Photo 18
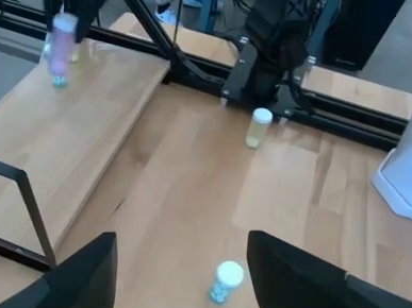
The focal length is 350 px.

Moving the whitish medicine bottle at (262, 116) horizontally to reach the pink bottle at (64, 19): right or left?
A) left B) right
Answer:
A
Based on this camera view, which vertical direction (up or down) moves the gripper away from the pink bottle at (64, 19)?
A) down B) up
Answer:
A
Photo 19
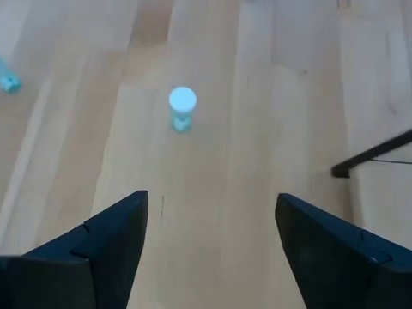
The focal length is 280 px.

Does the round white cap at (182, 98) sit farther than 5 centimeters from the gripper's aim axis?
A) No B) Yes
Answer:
A
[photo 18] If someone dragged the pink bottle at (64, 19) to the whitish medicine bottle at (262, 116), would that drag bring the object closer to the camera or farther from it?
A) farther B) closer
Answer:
A
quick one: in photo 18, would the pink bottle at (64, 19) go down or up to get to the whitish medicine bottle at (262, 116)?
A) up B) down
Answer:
B
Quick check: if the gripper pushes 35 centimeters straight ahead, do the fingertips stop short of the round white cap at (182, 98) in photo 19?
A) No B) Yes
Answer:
A
